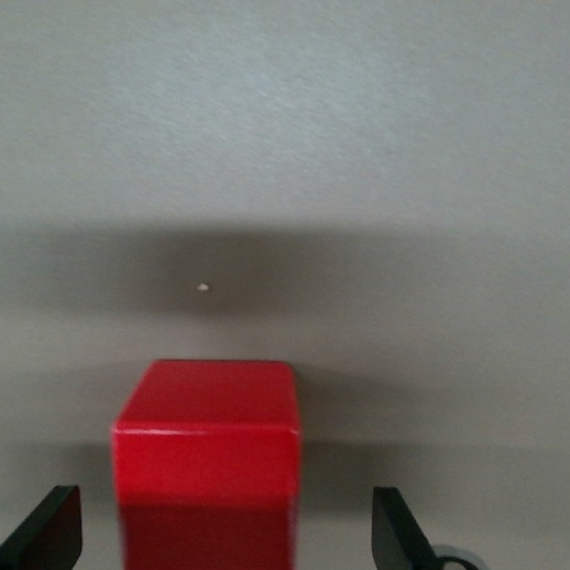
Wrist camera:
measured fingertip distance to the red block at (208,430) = 1.9 inches
